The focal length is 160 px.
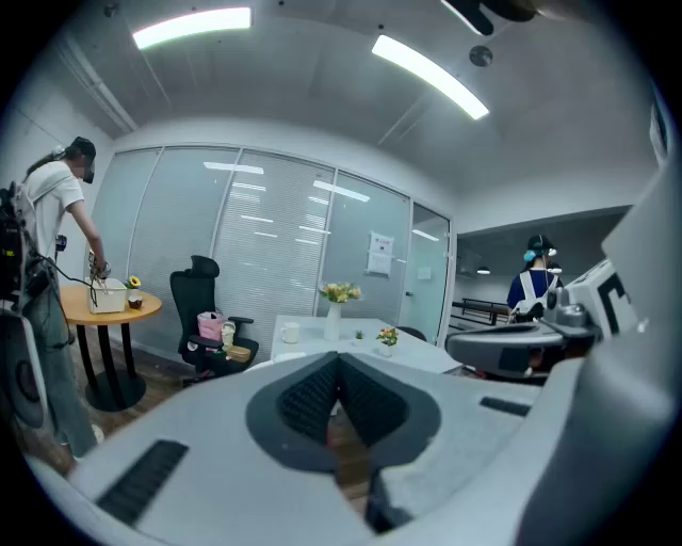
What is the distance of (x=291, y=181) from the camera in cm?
153.9

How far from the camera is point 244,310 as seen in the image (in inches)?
55.18

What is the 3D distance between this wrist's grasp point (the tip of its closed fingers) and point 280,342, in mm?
789

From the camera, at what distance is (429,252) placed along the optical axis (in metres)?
2.306

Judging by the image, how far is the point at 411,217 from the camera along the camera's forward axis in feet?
6.581

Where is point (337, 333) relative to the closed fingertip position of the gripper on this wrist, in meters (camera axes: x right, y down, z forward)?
(-0.019, 0.306, 0.807)

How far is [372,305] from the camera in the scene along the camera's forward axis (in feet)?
6.015

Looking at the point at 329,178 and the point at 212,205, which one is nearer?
the point at 212,205

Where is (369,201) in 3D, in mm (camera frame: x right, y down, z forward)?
(365, -871, 1830)

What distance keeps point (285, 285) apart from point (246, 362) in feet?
2.540

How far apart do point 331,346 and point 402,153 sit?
8.953 ft

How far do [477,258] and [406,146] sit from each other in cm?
309.9

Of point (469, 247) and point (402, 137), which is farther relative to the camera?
point (469, 247)

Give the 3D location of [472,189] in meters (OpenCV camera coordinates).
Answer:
(2.251, -1.412, 2.063)

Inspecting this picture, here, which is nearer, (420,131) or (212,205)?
(212,205)

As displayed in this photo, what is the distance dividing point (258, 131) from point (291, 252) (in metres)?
1.539

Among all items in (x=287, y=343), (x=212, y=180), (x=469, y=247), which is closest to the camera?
(x=287, y=343)

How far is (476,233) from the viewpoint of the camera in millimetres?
2053

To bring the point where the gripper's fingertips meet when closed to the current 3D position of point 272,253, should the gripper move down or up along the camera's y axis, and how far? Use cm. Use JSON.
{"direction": "up", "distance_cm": 24.4}

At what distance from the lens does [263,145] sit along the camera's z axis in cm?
143.6

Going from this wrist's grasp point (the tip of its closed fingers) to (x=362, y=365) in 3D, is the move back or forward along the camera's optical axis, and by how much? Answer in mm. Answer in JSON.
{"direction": "back", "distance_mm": 29}

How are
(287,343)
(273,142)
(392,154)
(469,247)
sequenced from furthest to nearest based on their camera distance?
(469,247)
(392,154)
(273,142)
(287,343)

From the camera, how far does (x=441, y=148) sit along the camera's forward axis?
2036mm

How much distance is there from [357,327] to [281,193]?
58.56 inches

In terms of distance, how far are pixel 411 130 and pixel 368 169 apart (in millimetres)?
1063

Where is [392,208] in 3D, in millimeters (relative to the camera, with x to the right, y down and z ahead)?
(693, -834, 1937)

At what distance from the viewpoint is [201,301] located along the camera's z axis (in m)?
1.071
